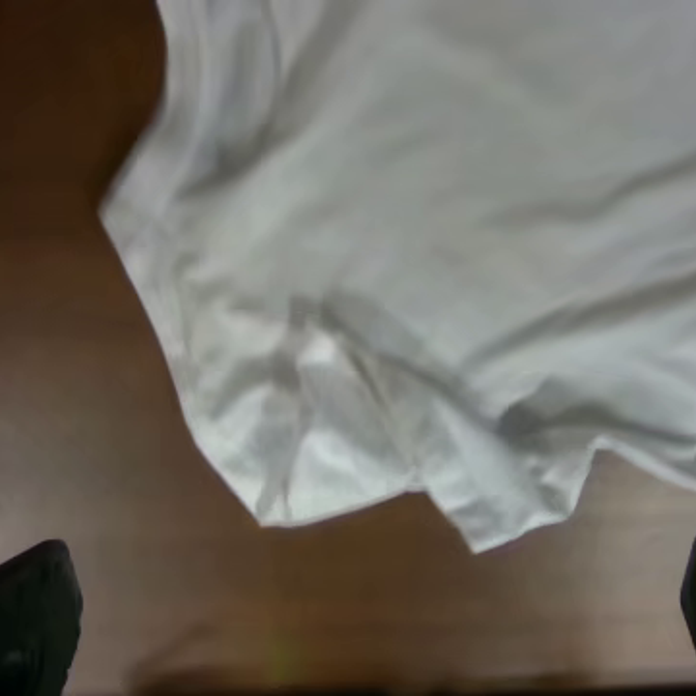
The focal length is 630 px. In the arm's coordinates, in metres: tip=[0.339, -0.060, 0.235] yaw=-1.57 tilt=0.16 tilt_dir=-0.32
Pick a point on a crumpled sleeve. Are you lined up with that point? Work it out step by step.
Crumpled sleeve: pixel (368, 418)
Where the gripper would land: (362, 275)
Gap right in the image ≈ 0.004 m
Gap up in the image ≈ -0.081 m
Image right, in the arm's axes = (cos(yaw), sin(yaw)) = (cos(-1.57), sin(-1.57)) = (0.001, -1.000)
Image up, in the arm's axes = (-sin(yaw), cos(yaw)) = (1.000, 0.001)
Move = gap right × image right + gap up × image up = 0.004 × (0.001, -1.000) + (-0.081) × (1.000, 0.001) = (-0.081, -0.004) m
New position = tip + move = (0.339, -0.060) + (-0.081, -0.004) = (0.258, -0.064) m
Distance to move = √((-0.081)² + (-0.004)²) = 0.081 m
Lined up (within 0.02 m)? 0.081 ≥ 0.02, so no
